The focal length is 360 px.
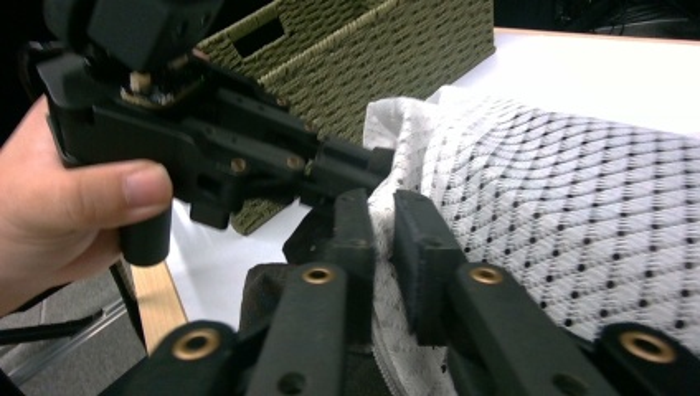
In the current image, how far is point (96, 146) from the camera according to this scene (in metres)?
0.125

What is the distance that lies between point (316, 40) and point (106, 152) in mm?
504

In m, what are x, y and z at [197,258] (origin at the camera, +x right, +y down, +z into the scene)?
(-0.149, 0.060, 0.351)

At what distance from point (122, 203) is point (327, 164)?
79 mm

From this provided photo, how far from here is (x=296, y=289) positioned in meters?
0.064

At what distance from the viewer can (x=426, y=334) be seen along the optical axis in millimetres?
76

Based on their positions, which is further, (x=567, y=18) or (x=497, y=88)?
(x=567, y=18)

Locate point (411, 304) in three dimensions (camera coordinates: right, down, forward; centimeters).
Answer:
(1.4, 2.3, 7.8)

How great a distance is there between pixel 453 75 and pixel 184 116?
35.4 cm

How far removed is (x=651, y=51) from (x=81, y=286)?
177.7 cm

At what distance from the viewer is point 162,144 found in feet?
0.418

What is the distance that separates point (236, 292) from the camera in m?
0.300

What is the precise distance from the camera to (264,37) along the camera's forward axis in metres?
0.554

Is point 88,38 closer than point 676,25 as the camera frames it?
Yes

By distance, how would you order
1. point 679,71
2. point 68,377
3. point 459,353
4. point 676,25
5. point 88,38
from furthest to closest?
point 676,25, point 68,377, point 679,71, point 88,38, point 459,353

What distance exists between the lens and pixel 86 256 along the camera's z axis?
6.89 inches

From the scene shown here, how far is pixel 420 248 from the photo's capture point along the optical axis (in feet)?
0.247
